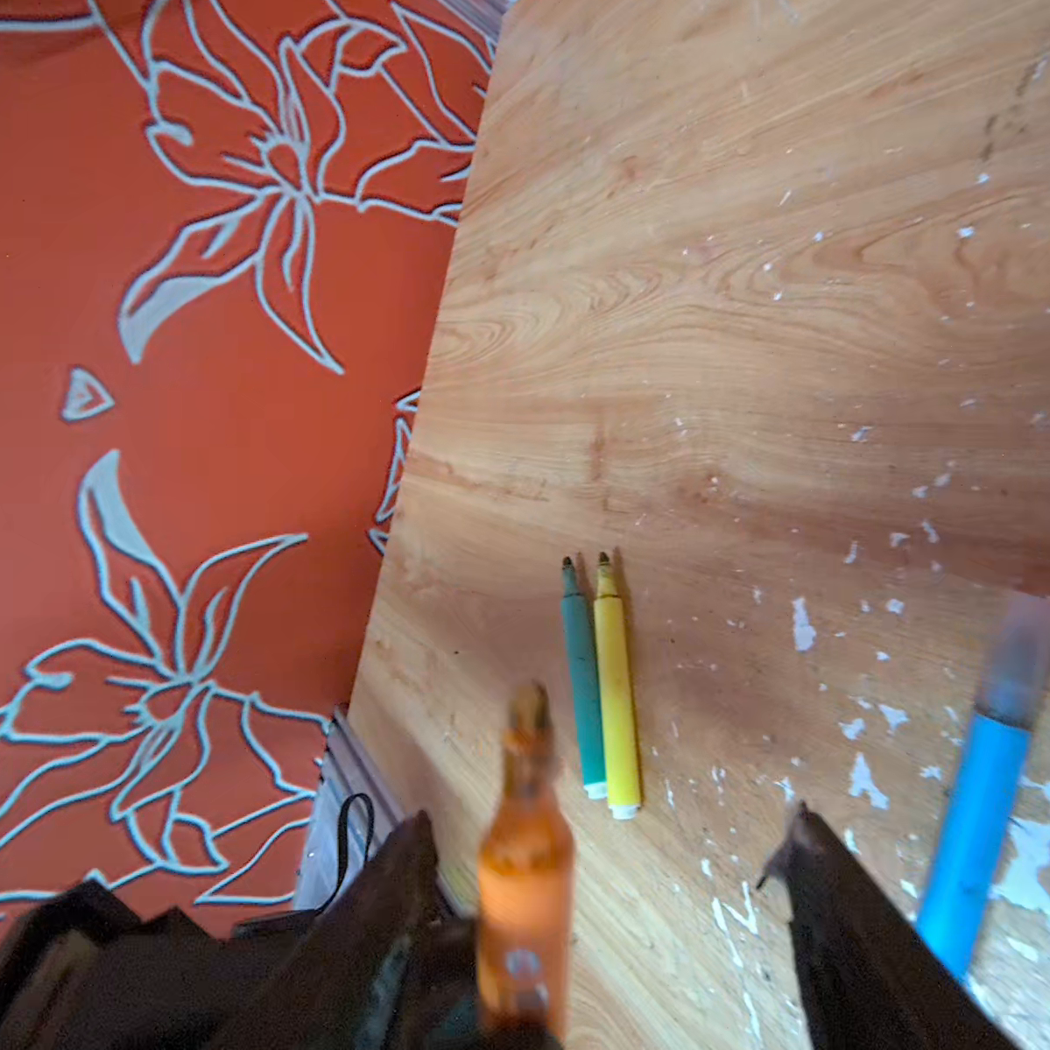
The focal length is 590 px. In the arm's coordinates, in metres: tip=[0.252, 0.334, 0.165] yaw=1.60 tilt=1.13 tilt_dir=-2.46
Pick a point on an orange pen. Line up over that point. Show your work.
Orange pen: at (525, 873)
Where the gripper would land: (604, 844)
Offset right in the picture ≈ 0.000 m
Offset up in the picture ≈ -0.001 m
Picture right, in the arm's axes = (cos(yaw), sin(yaw)) = (cos(1.60), sin(1.60)) = (-0.029, 1.000)
Picture up, in the arm's axes = (-sin(yaw), cos(yaw)) = (-1.000, -0.029)
Move = offset right · picture right + offset up · picture up = 0.000 · (-0.029, 1.000) + (-0.001) · (-1.000, -0.029) = (0.001, 0.000) m
New position = tip + move = (0.252, 0.334) + (0.001, 0.000) = (0.253, 0.334) m
Length of the move = √(0.001² + 0.000²) = 0.001 m
Lined up already (within 0.02 m)? 0.001 < 0.02, so yes
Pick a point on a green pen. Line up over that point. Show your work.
Green pen: at (582, 692)
Where the gripper would land: (604, 844)
Offset right in the picture ≈ -0.179 m
Offset up in the picture ≈ 0.033 m
Picture right, in the arm's axes = (cos(yaw), sin(yaw)) = (cos(1.60), sin(1.60)) = (-0.029, 1.000)
Picture up, in the arm's axes = (-sin(yaw), cos(yaw)) = (-1.000, -0.029)
Move = offset right · picture right + offset up · picture up = -0.179 · (-0.029, 1.000) + 0.033 · (-1.000, -0.029) = (-0.028, -0.180) m
New position = tip + move = (0.252, 0.334) + (-0.028, -0.180) = (0.224, 0.154) m
Length of the move = √((-0.028)² + (-0.180)²) = 0.182 m
Lined up already (within 0.02 m)? 0.182 ≥ 0.02, so no
